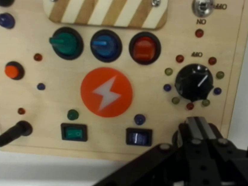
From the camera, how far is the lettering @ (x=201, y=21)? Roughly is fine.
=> About 14 cm.
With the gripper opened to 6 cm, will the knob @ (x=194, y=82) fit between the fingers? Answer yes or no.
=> Yes.
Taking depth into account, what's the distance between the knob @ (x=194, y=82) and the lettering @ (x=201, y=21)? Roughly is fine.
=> About 4 cm.
